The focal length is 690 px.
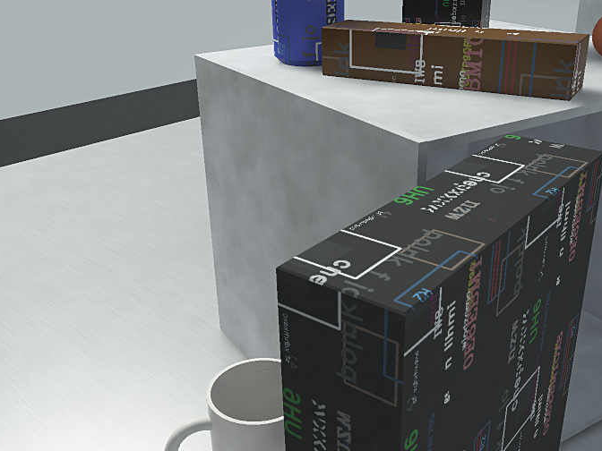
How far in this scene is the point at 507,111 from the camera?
0.431m

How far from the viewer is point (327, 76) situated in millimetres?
535

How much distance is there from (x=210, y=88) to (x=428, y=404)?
43.2 cm

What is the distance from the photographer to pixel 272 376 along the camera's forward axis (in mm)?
546

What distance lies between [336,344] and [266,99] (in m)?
0.318

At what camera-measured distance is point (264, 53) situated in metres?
0.630

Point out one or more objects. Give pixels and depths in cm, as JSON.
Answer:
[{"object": "box", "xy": [458, 57], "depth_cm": 47.6}]

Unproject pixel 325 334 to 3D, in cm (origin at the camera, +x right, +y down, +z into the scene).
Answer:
(0.9, 3.8, 24.1)

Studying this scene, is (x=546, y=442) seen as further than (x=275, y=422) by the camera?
No

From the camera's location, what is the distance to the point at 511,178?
0.318 metres

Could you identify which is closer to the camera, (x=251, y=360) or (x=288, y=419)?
(x=288, y=419)

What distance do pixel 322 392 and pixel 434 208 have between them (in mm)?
91

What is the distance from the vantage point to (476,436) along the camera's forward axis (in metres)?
0.297

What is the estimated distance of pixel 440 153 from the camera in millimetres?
828

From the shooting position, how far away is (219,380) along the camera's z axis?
52.7 centimetres

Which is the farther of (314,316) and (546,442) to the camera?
(546,442)

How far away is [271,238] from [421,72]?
183mm

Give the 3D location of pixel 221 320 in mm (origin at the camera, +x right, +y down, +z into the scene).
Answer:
(-85, 102, 741)
